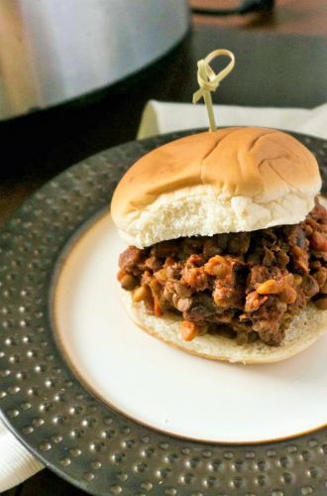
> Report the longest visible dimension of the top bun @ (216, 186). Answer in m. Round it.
0.10 m or so.
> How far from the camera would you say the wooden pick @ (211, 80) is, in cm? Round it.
Approximately 44 cm.
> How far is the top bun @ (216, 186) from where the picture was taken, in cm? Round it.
I'd say 43 cm.
